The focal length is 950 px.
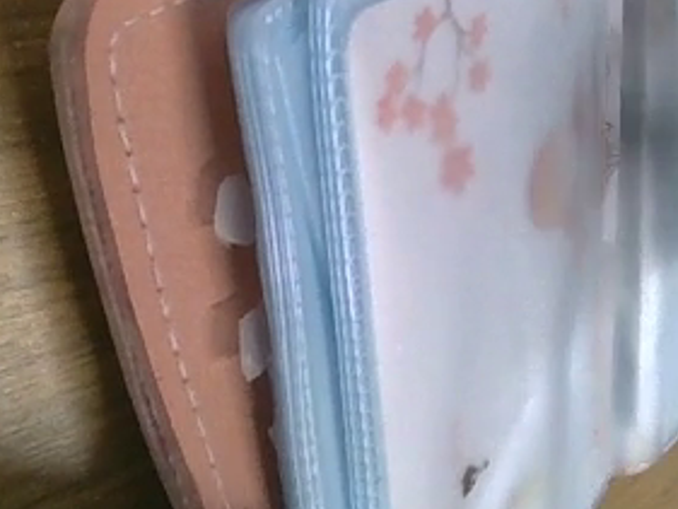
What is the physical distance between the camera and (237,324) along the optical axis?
0.085m

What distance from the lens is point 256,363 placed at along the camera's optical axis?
87mm

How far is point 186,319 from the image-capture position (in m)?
0.080

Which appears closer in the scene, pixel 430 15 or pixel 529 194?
pixel 430 15

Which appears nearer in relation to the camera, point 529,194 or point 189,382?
point 189,382

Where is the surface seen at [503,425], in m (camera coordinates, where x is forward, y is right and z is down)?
(0.120, 0.020, 0.021)

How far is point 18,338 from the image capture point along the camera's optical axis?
0.075 meters

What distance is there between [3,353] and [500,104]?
5.9 cm

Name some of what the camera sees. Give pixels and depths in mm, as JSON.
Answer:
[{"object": "card holder", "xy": [133, 218], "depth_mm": 75}]

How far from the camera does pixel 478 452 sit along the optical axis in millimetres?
116

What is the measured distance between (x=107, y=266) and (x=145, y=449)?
22 millimetres

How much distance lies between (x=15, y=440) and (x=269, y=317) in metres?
0.025

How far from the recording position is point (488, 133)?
0.104 m

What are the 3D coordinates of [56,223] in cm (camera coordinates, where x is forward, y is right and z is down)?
(7.6, -2.3, -0.3)

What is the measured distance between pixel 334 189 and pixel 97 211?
0.84 inches

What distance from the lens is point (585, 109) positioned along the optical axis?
0.122m

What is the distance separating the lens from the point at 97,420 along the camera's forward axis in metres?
0.084
